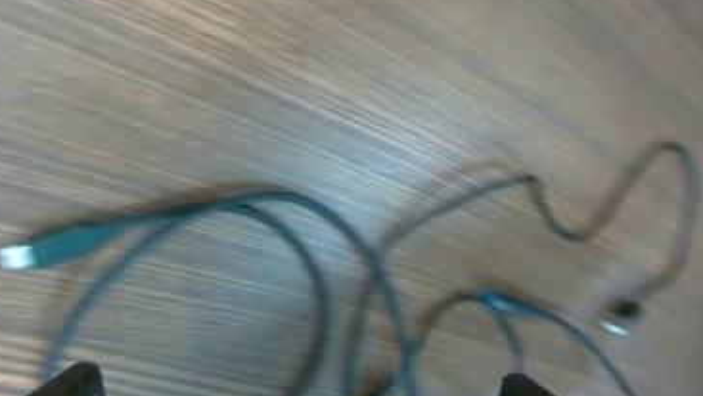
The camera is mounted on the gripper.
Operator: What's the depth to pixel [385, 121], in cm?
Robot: 29.5
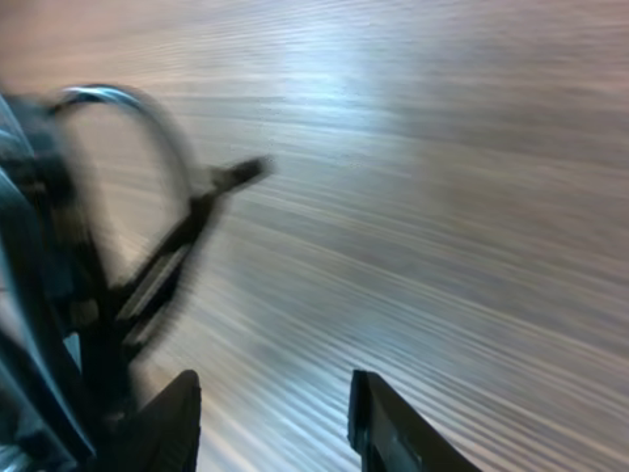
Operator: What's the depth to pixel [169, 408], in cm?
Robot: 7.1
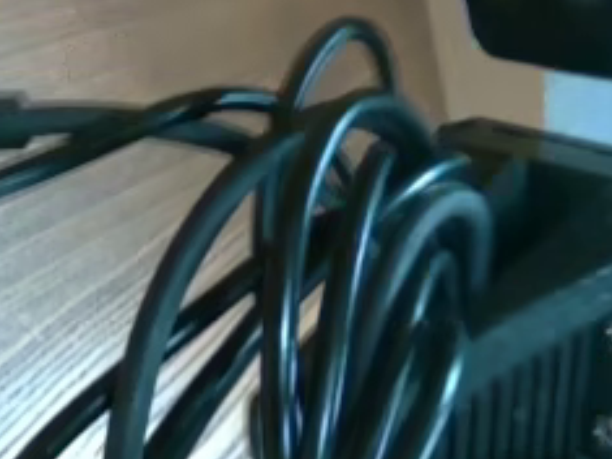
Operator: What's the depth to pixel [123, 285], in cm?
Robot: 37.0
